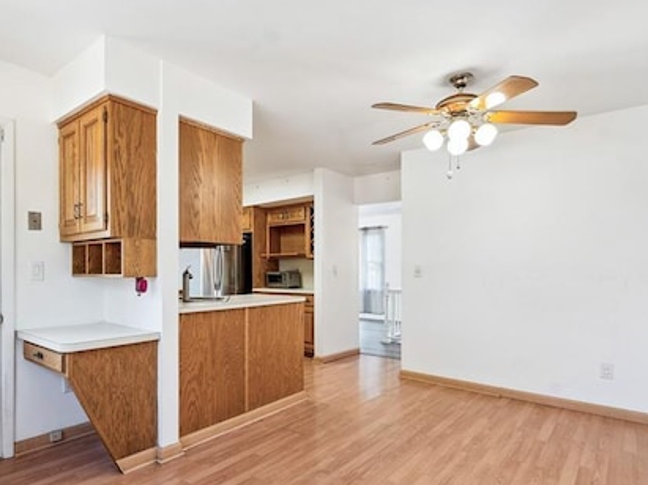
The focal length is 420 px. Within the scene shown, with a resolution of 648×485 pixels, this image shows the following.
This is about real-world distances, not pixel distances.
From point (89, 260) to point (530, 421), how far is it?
3687 millimetres

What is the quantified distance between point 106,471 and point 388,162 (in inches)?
178

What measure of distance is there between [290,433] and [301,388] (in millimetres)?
790

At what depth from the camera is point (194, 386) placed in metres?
2.84

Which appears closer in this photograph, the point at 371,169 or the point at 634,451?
the point at 634,451

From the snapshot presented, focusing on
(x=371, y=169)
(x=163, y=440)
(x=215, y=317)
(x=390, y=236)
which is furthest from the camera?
(x=390, y=236)

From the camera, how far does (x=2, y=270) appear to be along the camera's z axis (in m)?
2.47

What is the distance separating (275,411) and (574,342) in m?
2.74

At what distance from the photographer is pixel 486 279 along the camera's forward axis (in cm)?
455

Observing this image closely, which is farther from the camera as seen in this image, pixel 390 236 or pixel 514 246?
pixel 390 236

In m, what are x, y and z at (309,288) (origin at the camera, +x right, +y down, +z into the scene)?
(-0.26, 0.73, 6.50)

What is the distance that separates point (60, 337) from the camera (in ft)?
7.58

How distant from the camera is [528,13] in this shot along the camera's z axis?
8.10ft

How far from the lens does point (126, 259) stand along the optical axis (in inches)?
97.6

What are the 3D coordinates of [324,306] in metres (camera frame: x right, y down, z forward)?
(-0.04, 0.85, 5.59)

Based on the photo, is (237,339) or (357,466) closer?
(357,466)

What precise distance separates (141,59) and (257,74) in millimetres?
783

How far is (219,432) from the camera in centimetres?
297

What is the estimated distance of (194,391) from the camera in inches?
112

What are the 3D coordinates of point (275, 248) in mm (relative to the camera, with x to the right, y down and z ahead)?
(-803, 103, 6571)

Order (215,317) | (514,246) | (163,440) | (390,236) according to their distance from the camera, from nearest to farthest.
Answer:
(163,440)
(215,317)
(514,246)
(390,236)

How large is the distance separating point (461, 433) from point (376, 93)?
266 centimetres

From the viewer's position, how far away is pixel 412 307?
4951mm
